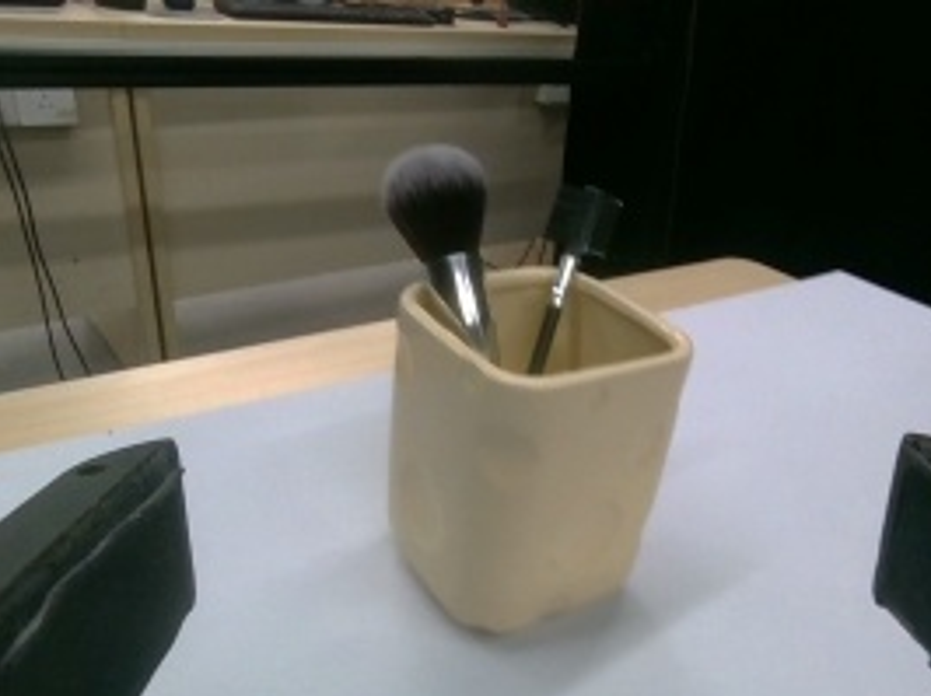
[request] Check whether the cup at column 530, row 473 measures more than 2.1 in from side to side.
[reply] yes
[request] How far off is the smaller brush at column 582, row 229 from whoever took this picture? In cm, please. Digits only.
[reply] 28.6
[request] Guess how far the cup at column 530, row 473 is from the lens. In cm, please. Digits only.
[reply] 23.0
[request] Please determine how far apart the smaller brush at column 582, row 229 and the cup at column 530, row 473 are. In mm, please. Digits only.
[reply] 108
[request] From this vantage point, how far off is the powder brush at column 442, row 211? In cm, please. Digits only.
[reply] 24.5
